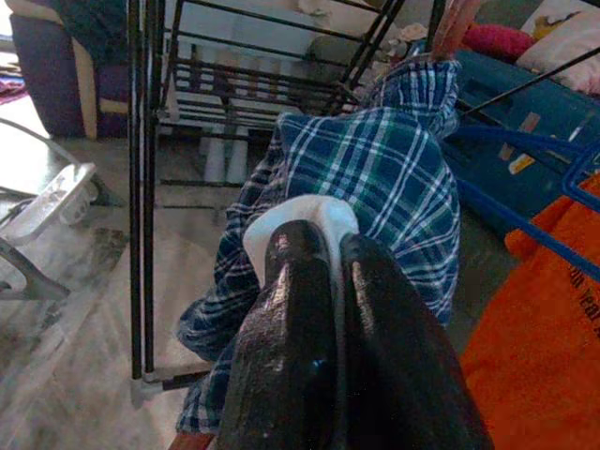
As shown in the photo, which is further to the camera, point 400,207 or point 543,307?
point 543,307

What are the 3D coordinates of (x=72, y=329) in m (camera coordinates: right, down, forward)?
(-0.462, 0.212, 0.756)

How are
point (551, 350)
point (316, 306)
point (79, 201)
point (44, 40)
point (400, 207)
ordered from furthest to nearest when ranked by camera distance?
point (44, 40) > point (79, 201) > point (551, 350) > point (400, 207) > point (316, 306)

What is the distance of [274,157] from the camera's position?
0.483 ft

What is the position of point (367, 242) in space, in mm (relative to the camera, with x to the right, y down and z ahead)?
(14, 4, 83)

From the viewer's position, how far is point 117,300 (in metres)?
0.832

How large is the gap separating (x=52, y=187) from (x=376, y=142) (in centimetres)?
92.8

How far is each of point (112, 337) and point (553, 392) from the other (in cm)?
75.3

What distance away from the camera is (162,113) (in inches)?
22.35

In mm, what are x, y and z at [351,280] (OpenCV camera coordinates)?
(9, 11, 71)

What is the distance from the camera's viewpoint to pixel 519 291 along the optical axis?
0.519m

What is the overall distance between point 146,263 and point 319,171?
53.7 cm

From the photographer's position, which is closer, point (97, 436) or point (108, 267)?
point (97, 436)

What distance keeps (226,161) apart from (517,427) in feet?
3.504

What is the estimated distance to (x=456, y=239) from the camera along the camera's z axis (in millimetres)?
153

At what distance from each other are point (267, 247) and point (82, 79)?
4.294 feet

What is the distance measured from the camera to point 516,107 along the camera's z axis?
685 mm

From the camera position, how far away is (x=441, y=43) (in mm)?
131

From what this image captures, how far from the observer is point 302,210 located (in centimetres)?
10.5

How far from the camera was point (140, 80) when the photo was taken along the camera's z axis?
510 millimetres

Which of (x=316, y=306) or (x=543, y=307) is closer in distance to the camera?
(x=316, y=306)

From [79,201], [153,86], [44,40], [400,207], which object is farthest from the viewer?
[44,40]

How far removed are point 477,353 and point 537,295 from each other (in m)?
0.129
